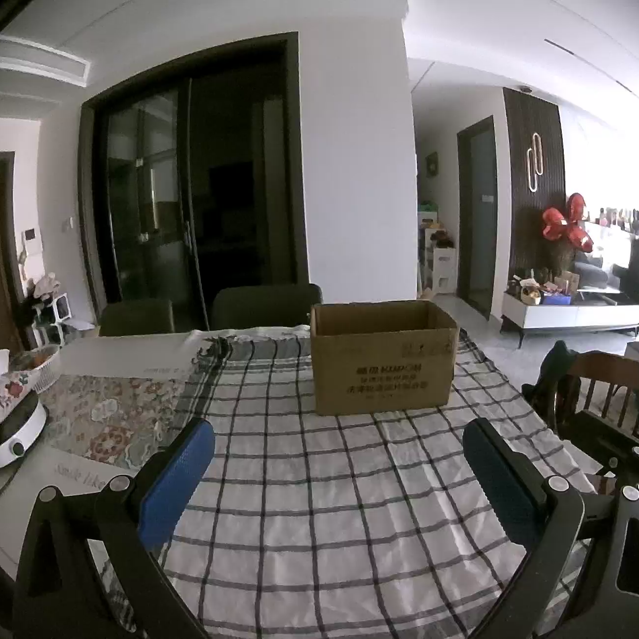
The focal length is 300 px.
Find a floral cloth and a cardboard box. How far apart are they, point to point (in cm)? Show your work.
Floral cloth: pixel (108, 420), depth ≈ 46.5 cm
Cardboard box: pixel (387, 356), depth ≈ 45.1 cm
Offset in the image plane ≈ 55.7 cm
Depth offset = 46.5 − 45.1 = 1.4 cm
Distance = √(offset in the image plane² + depth offset²) = √(55.7² + 1.4²) = 55.7 cm
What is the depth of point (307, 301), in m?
0.93
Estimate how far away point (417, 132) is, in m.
3.46
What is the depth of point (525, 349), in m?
2.20
